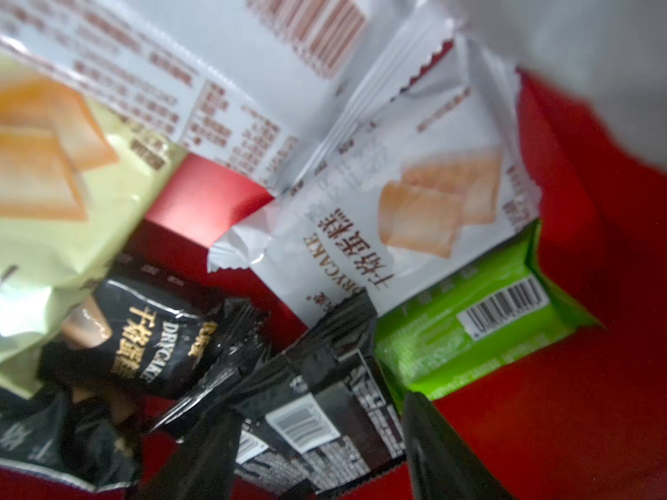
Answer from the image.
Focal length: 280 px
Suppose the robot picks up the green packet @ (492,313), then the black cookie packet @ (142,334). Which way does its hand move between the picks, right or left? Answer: left
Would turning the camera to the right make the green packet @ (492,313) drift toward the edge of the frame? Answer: no
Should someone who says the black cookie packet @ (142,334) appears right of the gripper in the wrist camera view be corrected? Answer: yes
